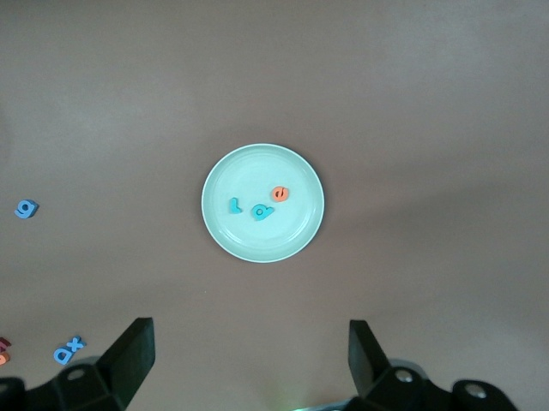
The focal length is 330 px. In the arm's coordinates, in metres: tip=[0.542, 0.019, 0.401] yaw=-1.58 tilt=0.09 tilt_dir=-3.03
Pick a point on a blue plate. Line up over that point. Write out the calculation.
Blue plate: at (258, 227)
Spot straight below the gripper: (265, 193)
Offset right in the picture ≈ -0.012 m
Offset up in the picture ≈ -0.058 m
Picture right, in the arm's axes = (cos(yaw), sin(yaw)) = (cos(-1.58), sin(-1.58)) = (-0.009, -1.000)
Picture up, in the arm's axes = (-sin(yaw), cos(yaw)) = (1.000, -0.009)
Move = offset right × picture right + offset up × picture up = -0.012 × (-0.009, -1.000) + (-0.058) × (1.000, -0.009) = (-0.058, 0.013) m
Target = tip + move = (0.542, 0.019) + (-0.058, 0.013) = (0.484, 0.032) m
Distance to move = √((-0.058)² + 0.013²) = 0.059 m
Lined up to begin with (within 0.02 m)? 0.059 ≥ 0.02, so no
